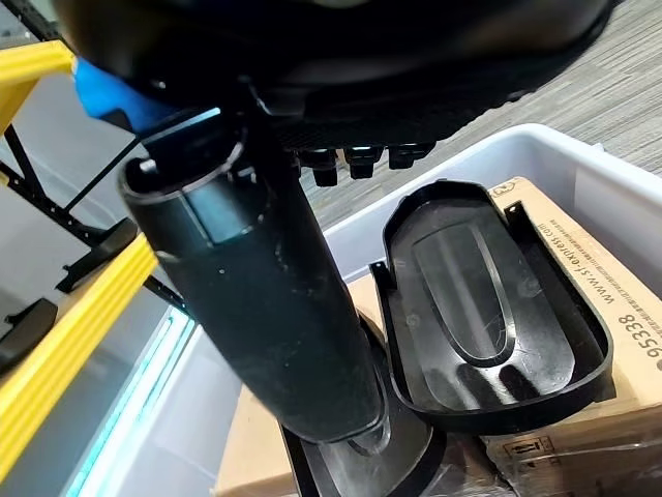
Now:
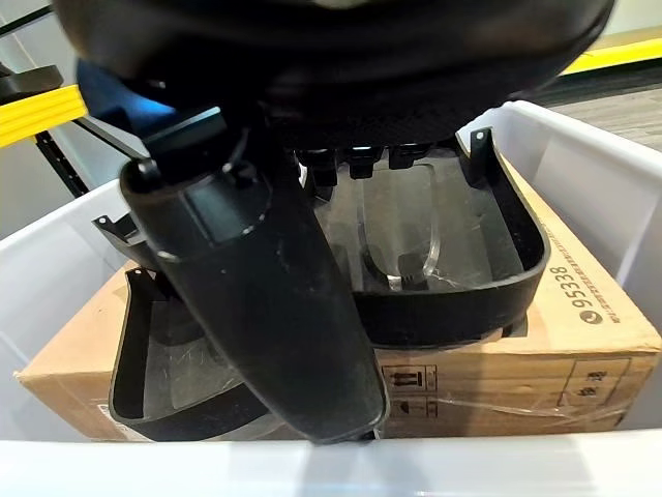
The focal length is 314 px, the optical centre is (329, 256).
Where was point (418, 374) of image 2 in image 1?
[534, 443]
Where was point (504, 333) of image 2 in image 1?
[596, 400]
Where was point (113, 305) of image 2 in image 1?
[257, 414]
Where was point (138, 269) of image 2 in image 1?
hidden
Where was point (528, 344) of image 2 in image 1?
[619, 404]
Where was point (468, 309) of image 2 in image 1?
[561, 402]
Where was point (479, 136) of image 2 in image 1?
[512, 209]
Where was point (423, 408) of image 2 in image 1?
[547, 461]
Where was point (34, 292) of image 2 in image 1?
[195, 417]
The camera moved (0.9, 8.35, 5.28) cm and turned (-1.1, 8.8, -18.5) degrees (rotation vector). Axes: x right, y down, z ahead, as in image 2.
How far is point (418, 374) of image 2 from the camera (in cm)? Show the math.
Match in image 1: (534, 443)
Lens distortion: small
Corrected for the turn = (534, 443) rotated by (1.1, -8.8, 18.5) degrees = (409, 466)
Parallax in y = 466 - 374 = 92 px
Pixels from centre = 466 - 256 = 210 px
Depth = (focal length · move down - pixels from centre · move ahead) / parallax = (314 · 8.35 - 210 · 5.28) / 92 = (2621.9 - 1108.8) / 92 = 1513.1 / 92 = 16.4 cm
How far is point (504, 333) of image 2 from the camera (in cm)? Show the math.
Match in image 1: (596, 400)
Lens distortion: small
Corrected for the turn = (596, 400) rotated by (1.1, -8.8, 18.5) degrees = (471, 441)
Parallax in y = 441 - 333 = 108 px
Pixels from centre = 441 - 256 = 185 px
Depth = (focal length · move down - pixels from centre · move ahead) / parallax = (314 · 8.35 - 185 · 5.28) / 108 = (2621.9 - 976.8) / 108 = 1645.1 / 108 = 15.2 cm
